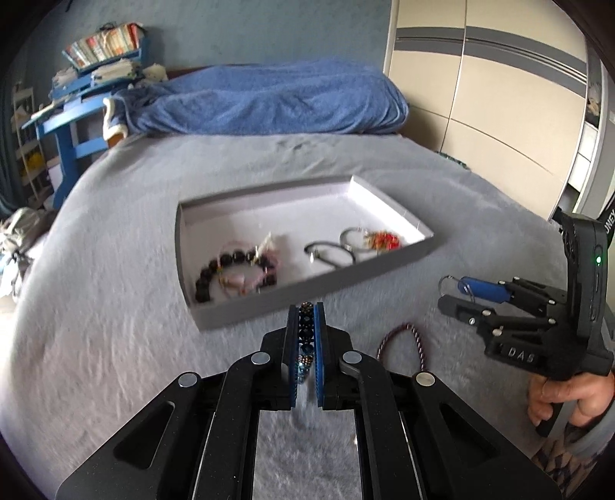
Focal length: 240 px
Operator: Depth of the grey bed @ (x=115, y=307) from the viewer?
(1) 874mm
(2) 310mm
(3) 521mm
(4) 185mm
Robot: (4) 185mm
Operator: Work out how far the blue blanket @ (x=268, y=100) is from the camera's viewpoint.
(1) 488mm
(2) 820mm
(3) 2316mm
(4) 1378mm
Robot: (2) 820mm
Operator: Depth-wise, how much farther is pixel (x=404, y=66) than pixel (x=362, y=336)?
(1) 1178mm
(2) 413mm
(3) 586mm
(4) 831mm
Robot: (1) 1178mm
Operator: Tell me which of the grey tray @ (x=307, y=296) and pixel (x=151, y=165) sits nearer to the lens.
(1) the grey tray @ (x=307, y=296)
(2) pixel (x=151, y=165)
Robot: (1) the grey tray @ (x=307, y=296)
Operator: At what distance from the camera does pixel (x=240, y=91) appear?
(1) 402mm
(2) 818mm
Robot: (2) 818mm
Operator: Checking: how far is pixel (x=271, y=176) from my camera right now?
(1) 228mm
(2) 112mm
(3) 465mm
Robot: (3) 465mm
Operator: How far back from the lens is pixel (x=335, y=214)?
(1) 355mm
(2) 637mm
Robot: (1) 355mm
